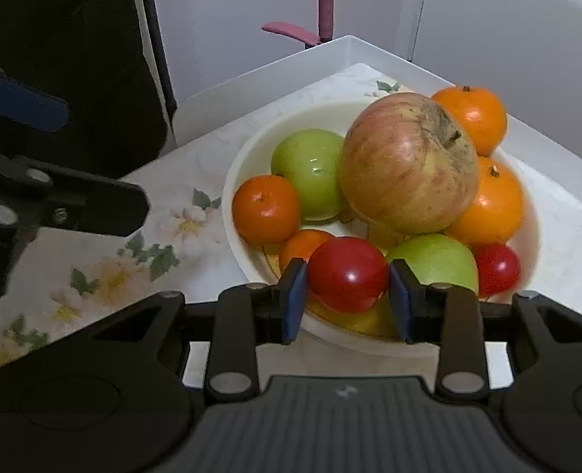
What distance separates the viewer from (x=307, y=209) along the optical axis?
0.731 ft

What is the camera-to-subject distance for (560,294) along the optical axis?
0.21 meters

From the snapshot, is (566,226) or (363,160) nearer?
(363,160)

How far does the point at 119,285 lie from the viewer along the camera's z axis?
223 mm

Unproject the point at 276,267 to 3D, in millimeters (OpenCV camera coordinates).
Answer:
(-9, 17, 223)

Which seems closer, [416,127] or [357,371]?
[416,127]

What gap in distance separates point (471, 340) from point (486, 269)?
0.14 metres

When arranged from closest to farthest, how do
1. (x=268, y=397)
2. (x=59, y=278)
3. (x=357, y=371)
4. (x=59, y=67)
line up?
(x=268, y=397), (x=357, y=371), (x=59, y=278), (x=59, y=67)

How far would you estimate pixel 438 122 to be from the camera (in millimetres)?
170

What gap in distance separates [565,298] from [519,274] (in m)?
0.06

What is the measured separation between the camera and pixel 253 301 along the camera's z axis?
0.10 meters

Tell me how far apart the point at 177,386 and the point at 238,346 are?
1.8cm

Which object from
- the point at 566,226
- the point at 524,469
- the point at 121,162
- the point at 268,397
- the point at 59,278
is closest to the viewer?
the point at 524,469

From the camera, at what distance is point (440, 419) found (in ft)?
0.17

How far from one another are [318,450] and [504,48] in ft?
4.11

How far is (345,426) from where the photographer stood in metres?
0.05

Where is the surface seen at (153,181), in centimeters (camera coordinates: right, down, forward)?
(-9.7, -3.5, 26.4)

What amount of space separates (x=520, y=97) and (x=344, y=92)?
996 millimetres

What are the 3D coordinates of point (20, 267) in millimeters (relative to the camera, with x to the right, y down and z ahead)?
(-185, 28, 224)

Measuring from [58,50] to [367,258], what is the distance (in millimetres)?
474

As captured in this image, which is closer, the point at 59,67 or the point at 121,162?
the point at 59,67

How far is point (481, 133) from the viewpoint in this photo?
0.22 meters

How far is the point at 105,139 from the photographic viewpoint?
1.792 feet
